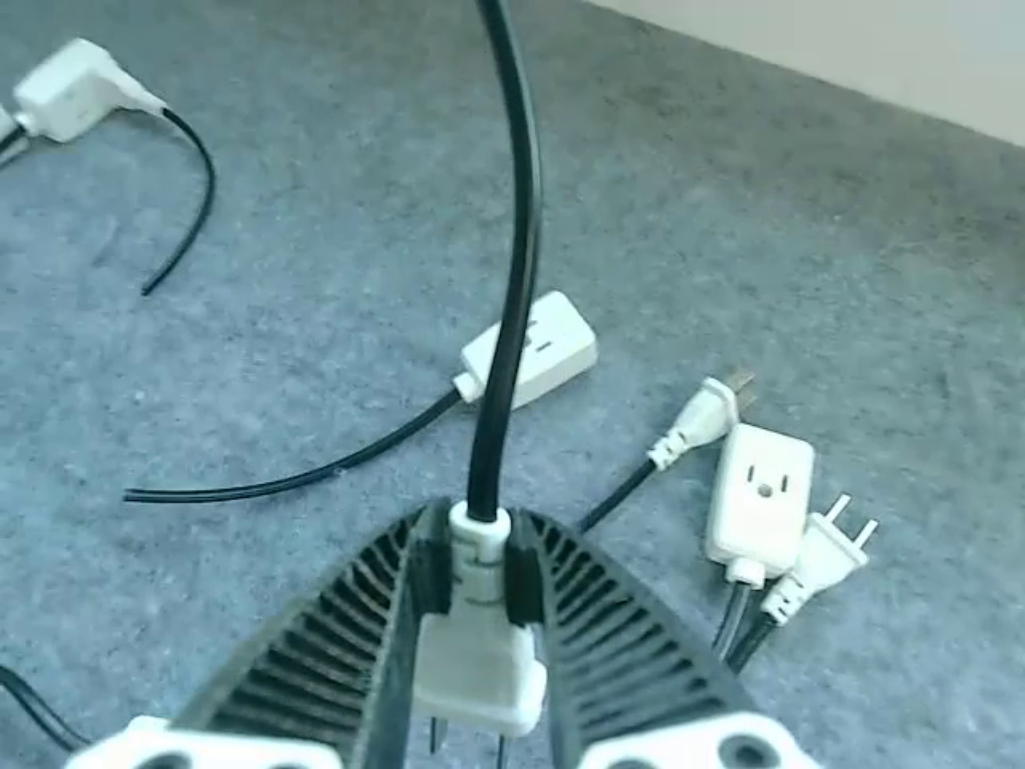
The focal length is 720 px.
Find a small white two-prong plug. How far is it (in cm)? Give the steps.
Position in the image: (713, 409)
Edge pixels: (684, 405), (723, 436)
Size in pixels = sqrt((723 - 684)^2 + (436 - 405)^2) = 50 px
Physical size: about 1.9 cm
Depth = focal length * physical size / size in pixels = 720 * 1.9 / 50 = 27.4 cm
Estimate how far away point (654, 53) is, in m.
0.400
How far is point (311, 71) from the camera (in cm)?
39.3
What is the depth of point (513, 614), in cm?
12.1
